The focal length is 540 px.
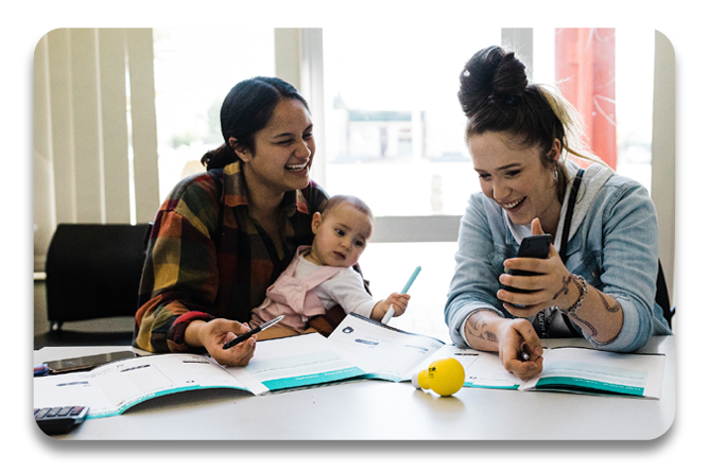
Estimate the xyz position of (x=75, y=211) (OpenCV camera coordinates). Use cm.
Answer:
(-119, -10, 232)

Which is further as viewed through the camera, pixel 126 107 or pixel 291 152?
pixel 126 107

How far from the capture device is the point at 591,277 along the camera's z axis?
111 centimetres

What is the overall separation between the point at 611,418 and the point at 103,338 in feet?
5.81

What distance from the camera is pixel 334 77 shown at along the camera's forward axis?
2369 mm

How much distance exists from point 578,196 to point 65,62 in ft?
6.98

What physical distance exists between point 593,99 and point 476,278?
151 centimetres

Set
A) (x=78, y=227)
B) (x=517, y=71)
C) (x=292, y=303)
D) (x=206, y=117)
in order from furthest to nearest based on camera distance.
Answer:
(x=206, y=117)
(x=78, y=227)
(x=292, y=303)
(x=517, y=71)

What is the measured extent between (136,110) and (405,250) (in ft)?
4.26

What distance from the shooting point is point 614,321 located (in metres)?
0.89

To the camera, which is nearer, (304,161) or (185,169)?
(304,161)

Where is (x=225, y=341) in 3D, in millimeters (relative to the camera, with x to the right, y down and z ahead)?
(-215, 175, 905)

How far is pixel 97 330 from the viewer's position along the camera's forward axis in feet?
7.66

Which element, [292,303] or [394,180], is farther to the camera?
[394,180]

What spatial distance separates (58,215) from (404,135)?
5.03ft

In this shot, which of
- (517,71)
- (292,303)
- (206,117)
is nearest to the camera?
(517,71)

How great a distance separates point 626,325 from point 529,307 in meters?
0.22

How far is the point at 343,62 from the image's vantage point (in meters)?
2.35

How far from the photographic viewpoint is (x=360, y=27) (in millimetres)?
635

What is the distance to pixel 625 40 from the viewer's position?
2.29 m

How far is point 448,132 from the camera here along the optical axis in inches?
93.8

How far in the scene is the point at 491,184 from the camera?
1.09 metres

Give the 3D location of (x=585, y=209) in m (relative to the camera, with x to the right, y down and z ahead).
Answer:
(0.46, -0.05, 1.09)
